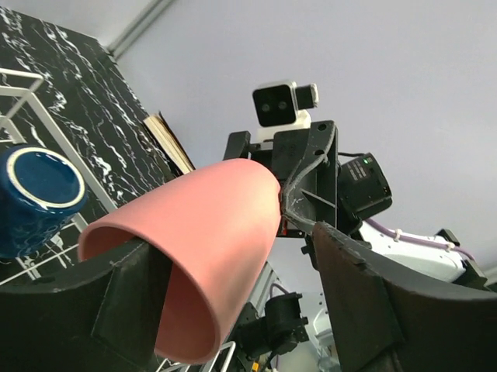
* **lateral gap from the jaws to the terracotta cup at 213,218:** Left 14 millimeters
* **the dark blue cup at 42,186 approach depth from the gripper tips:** 100 millimeters
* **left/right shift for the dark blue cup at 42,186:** Left 193 millimeters
